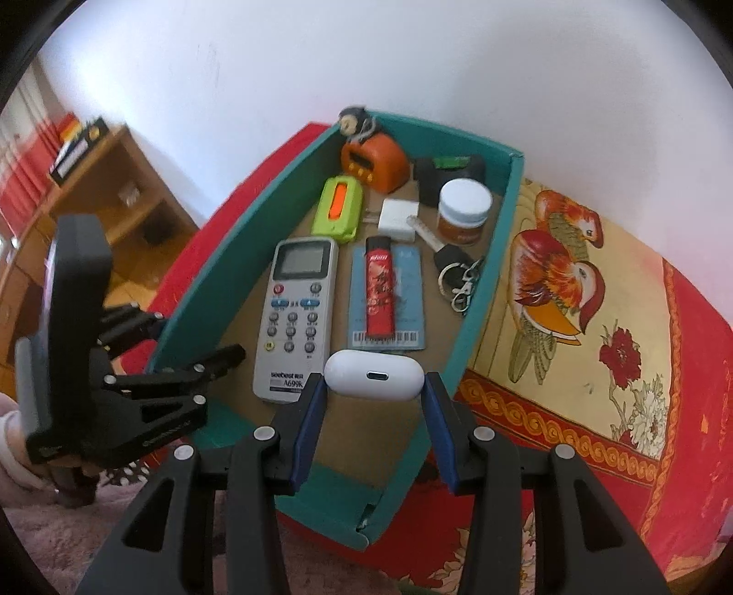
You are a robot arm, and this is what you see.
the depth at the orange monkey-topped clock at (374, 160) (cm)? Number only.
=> 21.7
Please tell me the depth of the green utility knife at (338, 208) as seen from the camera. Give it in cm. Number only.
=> 21.6
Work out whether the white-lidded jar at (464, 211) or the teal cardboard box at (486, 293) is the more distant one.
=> white-lidded jar
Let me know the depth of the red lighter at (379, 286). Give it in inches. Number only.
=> 7.4
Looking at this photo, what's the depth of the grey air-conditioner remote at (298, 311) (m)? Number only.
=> 0.180
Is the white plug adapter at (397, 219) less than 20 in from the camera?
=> Yes.
